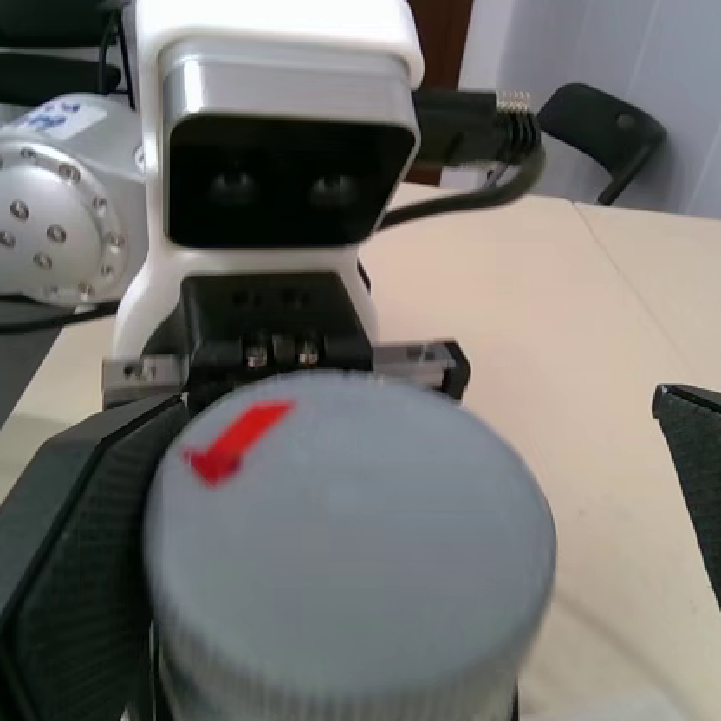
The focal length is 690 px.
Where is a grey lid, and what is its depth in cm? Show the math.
Pixel: (368, 565)
Endpoints: (146, 544), (553, 544)
Size in pixels = 553 - 146 = 407 px
Real size ≈ 4.5 cm
Depth = focal length * real size / size in pixels = 690 * 4.5 / 407 = 7.6 cm
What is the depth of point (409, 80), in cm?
11.4
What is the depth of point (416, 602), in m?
0.07
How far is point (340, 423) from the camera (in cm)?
8.4
